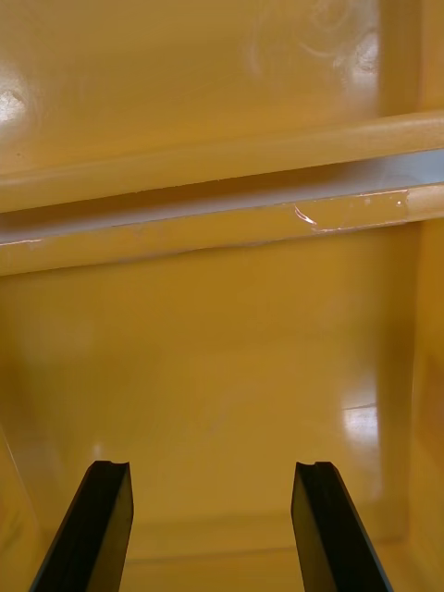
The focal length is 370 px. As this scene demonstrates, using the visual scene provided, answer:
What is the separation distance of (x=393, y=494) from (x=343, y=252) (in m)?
0.204

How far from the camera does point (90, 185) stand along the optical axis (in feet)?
0.505

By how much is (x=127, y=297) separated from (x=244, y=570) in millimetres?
247

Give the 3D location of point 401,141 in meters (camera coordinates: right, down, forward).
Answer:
(0.079, -0.065, 0.152)

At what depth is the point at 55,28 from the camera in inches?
7.47

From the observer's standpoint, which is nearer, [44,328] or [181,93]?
[181,93]

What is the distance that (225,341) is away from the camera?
245 millimetres

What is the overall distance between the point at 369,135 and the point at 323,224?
40 millimetres

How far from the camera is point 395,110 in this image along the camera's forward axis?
20.1 cm

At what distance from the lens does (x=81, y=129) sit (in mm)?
205

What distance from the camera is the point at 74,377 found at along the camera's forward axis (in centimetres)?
25.4

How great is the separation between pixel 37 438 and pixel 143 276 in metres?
0.154

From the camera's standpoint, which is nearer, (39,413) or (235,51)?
(235,51)

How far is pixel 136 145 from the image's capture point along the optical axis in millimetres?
207

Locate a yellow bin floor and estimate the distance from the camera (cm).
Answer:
[223,370], 25.2 cm

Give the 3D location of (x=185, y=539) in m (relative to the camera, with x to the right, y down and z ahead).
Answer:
(-0.024, 0.204, 0.302)

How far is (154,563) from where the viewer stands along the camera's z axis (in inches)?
12.06

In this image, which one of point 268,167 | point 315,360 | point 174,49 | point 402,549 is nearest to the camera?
point 268,167
